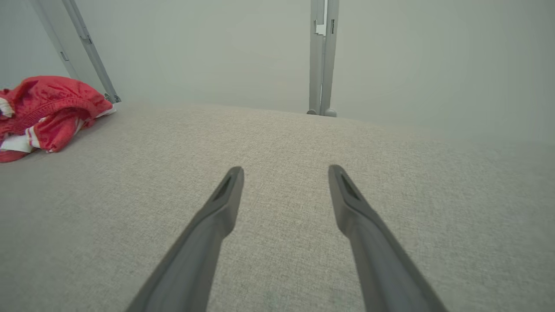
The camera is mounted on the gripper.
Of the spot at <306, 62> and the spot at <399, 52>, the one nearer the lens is the spot at <399, 52>.
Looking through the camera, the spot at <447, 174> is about 25 centimeters away.
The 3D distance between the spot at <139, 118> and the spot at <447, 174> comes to 53 centimeters.
